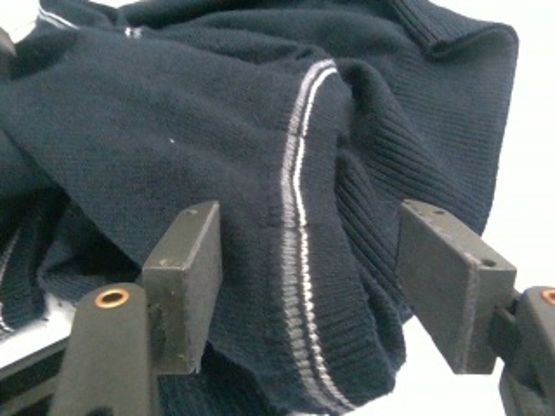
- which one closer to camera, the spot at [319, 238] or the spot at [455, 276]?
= spot at [455, 276]
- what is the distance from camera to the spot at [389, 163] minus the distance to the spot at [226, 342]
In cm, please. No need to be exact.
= 9
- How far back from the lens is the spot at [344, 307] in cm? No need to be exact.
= 10
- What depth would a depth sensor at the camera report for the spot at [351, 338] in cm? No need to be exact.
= 9
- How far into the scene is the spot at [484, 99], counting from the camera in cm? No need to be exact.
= 22
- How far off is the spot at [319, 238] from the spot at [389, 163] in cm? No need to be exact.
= 9
